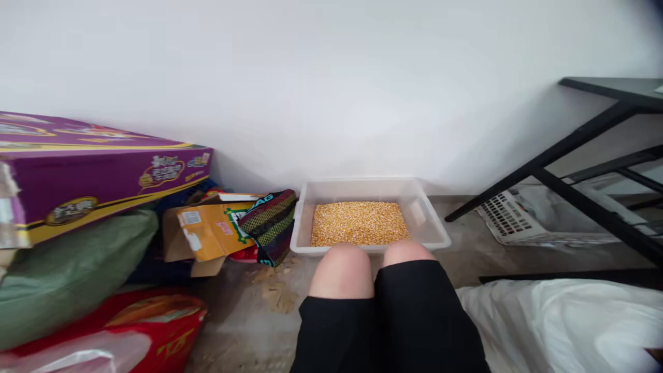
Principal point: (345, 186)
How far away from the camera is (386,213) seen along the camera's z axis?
0.851 m

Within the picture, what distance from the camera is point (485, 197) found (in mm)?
664

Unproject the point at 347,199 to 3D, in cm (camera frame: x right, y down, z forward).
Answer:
(1.1, 9.4, 88.7)

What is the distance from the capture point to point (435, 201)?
1.022 m

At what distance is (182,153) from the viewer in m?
0.418

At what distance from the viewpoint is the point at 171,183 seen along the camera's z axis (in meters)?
0.421

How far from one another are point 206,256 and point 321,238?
394 mm

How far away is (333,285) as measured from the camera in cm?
32.3

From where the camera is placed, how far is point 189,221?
45.6 centimetres

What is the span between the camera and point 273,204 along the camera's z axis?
2.107ft

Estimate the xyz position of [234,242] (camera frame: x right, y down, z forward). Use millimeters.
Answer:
(-346, 230, 510)

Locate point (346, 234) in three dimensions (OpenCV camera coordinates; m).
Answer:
(0.003, 0.278, 0.712)

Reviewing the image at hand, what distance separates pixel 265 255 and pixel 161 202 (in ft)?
1.282

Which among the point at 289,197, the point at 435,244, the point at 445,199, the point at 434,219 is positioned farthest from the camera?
the point at 445,199

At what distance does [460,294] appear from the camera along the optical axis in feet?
1.975

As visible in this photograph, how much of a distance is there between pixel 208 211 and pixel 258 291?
0.492 meters

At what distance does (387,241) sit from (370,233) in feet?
0.271

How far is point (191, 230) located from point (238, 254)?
0.555 ft

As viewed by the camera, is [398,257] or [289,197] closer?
[398,257]

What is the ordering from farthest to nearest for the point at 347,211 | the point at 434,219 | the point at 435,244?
the point at 347,211 → the point at 434,219 → the point at 435,244

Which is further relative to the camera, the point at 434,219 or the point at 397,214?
the point at 397,214

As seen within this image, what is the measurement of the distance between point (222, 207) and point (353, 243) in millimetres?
514

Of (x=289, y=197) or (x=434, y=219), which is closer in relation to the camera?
(x=434, y=219)
